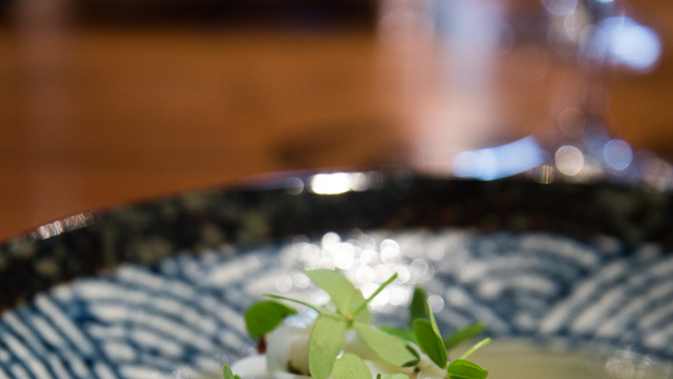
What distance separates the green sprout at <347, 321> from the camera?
29.4 cm.
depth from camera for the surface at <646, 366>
34.3 cm.
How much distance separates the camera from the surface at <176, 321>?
34.3 cm.
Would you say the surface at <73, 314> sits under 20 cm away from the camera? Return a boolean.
False
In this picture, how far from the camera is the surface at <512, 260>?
36.9 cm.
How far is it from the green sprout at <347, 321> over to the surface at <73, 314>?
6.3 cm.
